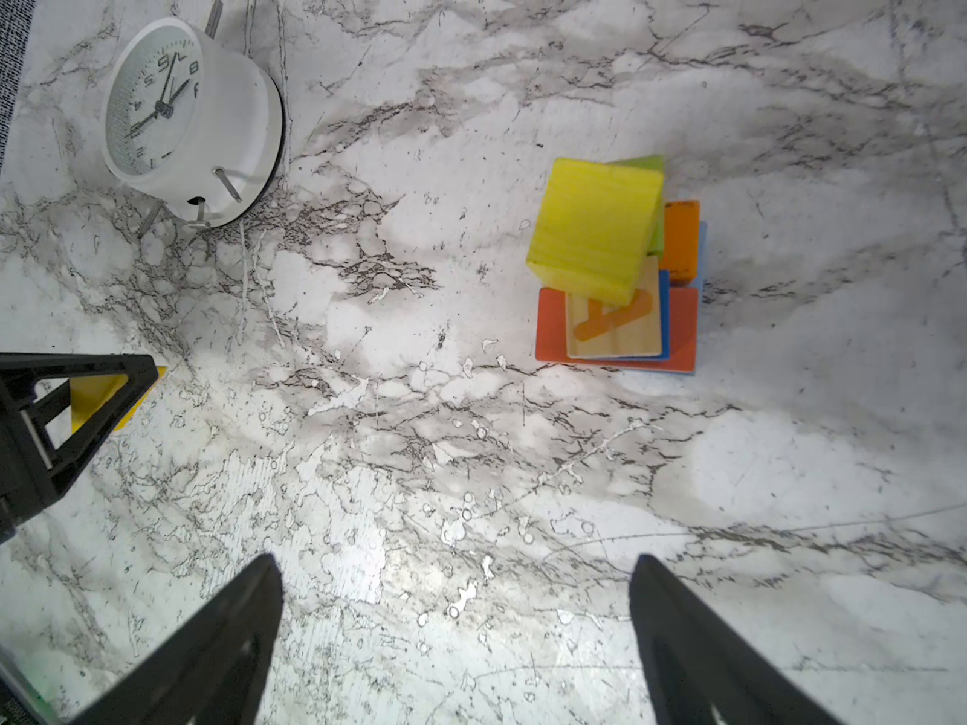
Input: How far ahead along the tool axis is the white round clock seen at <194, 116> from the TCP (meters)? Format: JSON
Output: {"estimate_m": 0.20}
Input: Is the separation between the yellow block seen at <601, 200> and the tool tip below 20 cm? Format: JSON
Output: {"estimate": true}
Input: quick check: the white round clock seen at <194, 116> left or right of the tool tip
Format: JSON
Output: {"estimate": "left"}
